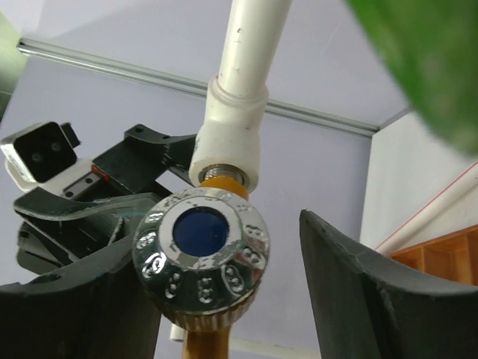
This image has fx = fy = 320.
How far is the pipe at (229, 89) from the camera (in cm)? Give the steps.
True span: about 3.2 cm
Opposite edges: (208, 86), (267, 97)
Span in the image = sqrt((267 - 208)^2 + (97 - 86)^2) = 60 px
Distance = focal length * true span / span in the image = 320 * 3.2 / 60 = 17.1 cm
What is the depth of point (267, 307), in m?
0.758
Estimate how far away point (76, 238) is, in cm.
21.1
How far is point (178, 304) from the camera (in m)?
0.081
